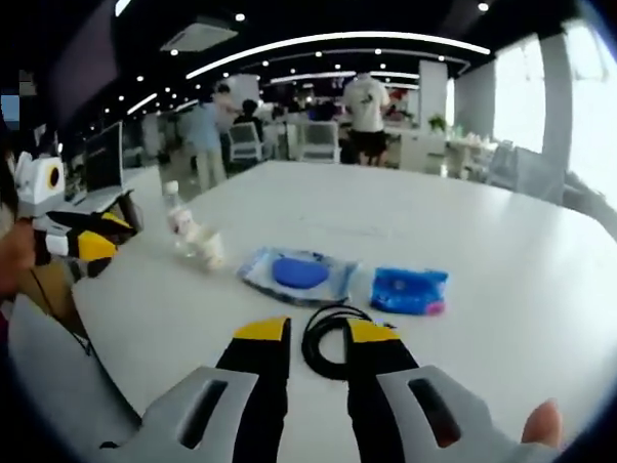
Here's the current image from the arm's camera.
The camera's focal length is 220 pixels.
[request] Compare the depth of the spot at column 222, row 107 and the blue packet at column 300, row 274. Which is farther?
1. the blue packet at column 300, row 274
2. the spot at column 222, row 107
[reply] 2.
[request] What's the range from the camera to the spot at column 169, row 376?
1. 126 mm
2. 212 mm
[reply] 2.
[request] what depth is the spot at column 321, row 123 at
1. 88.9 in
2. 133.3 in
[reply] 1.
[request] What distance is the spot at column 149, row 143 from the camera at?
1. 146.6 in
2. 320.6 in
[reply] 1.
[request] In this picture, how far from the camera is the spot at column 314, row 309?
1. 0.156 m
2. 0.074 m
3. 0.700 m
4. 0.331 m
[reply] 4.
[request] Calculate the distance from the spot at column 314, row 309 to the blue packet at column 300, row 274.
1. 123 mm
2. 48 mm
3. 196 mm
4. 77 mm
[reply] 4.
